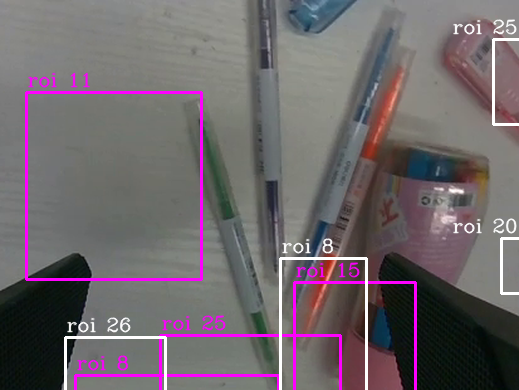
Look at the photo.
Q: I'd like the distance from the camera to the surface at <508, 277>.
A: 27.7 centimeters
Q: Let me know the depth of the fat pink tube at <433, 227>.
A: 20.6 centimeters
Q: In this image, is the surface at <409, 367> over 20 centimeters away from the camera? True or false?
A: false
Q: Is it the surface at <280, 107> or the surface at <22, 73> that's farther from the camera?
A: the surface at <280, 107>
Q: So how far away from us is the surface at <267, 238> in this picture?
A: 23.2 centimeters
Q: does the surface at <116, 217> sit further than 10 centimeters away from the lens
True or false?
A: true
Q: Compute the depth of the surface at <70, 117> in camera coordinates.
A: 19.9 centimeters
